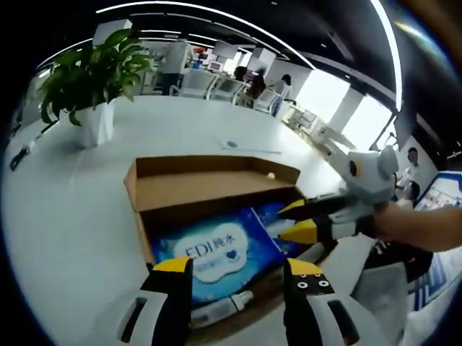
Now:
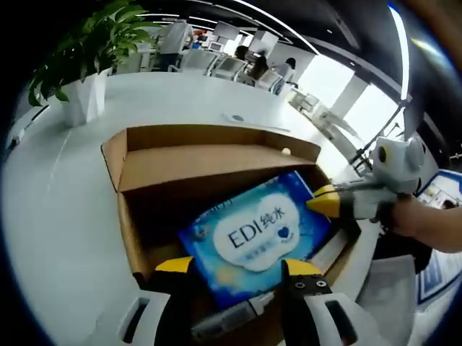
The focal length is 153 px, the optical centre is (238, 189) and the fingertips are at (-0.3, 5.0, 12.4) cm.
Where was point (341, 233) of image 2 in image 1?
[317, 246]
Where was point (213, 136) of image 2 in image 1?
[208, 164]
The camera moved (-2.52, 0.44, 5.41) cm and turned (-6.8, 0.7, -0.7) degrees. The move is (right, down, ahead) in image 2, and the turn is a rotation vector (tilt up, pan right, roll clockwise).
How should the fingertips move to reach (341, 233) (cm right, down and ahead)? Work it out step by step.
Match in image 1: (317, 246)
Lens distortion: too large to triangulate
Estimated depth ≈ 20.2 cm
Right of the camera ≈ 16.9 cm
Down from the camera ≈ 7.3 cm
Offset = (right, down, depth) - fingertips = (16.9, 7.3, 20.2) - (-0.3, 5.0, 12.4) = (17.2, 2.3, 7.8) cm
Between the fingers? no
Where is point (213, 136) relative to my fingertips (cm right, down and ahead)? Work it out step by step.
Match in image 1: (208, 164)
Lens distortion: small
Corrected for the turn = (208, 164) rotated by (6.8, -0.7, 0.7) degrees = (206, 144)
Disparity in y = 144 - 136 = 8 px, too small to triangulate
Estimated depth ≈ 28.1 cm
Right of the camera ≈ -4.9 cm
Down from the camera ≈ -10.2 cm
Offset = (right, down, depth) - fingertips = (-4.9, -10.2, 28.1) - (-0.3, 5.0, 12.4) = (-4.6, -15.2, 15.7) cm
Between the fingers? no
